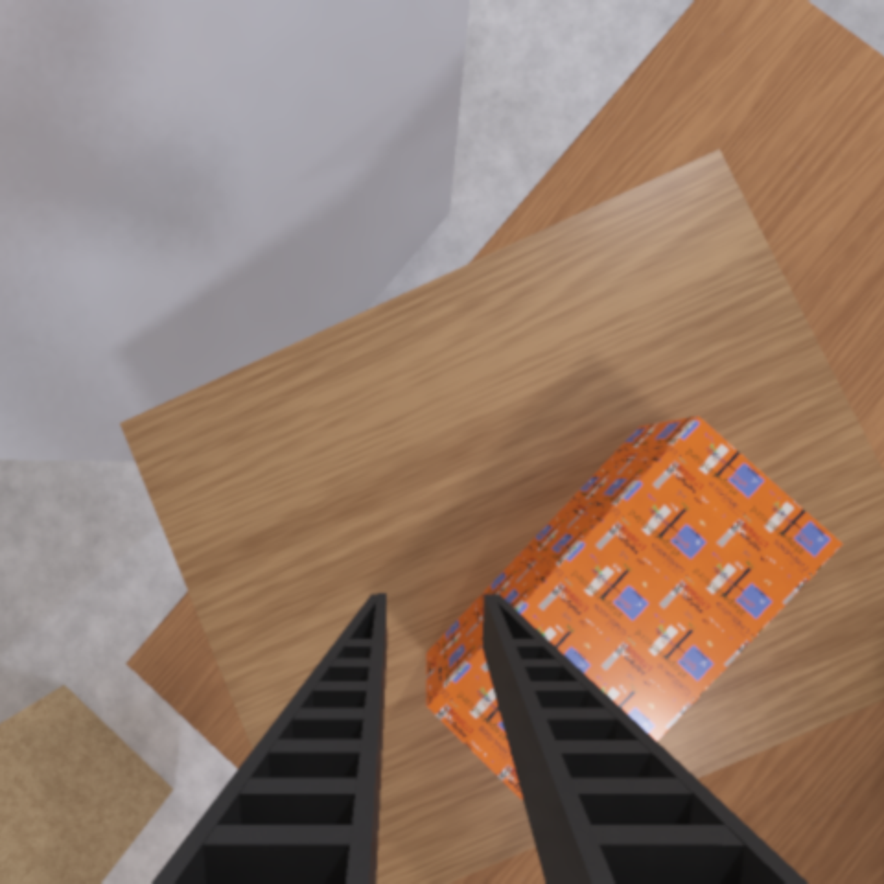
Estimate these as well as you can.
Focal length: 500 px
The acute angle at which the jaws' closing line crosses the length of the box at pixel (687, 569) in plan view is 47 deg.
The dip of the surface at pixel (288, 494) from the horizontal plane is 0 deg.
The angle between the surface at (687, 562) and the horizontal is 0 deg.
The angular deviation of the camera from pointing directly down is 3 deg.
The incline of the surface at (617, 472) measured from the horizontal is 90 deg.
